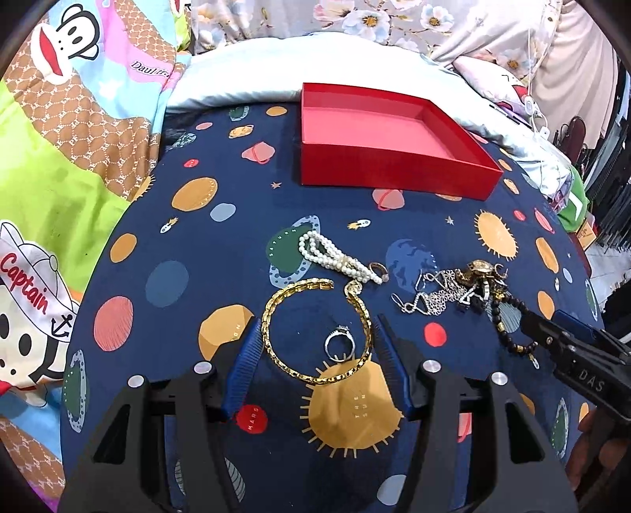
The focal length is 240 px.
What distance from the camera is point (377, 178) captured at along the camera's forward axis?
23.3 centimetres

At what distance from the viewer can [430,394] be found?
0.204 feet

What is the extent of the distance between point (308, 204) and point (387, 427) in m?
0.196

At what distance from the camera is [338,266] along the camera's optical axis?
179mm

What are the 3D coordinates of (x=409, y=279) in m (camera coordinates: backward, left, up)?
(-0.186, -0.076, -0.019)

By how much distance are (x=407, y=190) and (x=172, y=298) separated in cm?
25.1

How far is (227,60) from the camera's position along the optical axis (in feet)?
1.668

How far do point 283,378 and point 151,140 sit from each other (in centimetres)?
40.5

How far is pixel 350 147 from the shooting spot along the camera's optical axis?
0.203 m

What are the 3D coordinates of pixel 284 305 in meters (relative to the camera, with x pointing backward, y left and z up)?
(-0.167, 0.022, -0.034)

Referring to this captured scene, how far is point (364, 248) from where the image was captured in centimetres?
19.9

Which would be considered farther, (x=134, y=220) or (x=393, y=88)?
(x=393, y=88)

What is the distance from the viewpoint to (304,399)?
0.130 meters

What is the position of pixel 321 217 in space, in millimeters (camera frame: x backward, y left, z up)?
(-216, -5, 35)

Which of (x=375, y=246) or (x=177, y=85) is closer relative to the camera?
(x=375, y=246)

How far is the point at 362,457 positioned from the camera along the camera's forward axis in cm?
10.9

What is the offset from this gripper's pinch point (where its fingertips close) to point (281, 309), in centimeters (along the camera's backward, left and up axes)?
(-3.4, 2.3, -0.2)

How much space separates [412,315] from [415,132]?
32.6 cm

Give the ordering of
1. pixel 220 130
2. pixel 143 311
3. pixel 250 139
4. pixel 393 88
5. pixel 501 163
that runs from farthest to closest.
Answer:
pixel 393 88
pixel 501 163
pixel 220 130
pixel 250 139
pixel 143 311

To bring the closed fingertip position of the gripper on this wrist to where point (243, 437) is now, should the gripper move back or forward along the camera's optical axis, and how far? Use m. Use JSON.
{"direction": "back", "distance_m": 0.019}

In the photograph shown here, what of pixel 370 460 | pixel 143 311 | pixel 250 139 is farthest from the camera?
pixel 250 139

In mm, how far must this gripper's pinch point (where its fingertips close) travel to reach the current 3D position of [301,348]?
33

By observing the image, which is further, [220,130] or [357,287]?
[220,130]

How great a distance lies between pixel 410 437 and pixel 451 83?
1.086 m

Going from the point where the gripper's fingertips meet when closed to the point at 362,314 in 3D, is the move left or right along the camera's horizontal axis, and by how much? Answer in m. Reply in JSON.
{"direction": "right", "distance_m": 0.026}

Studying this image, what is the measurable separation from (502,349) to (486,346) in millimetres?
20

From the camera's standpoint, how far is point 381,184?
0.241 meters
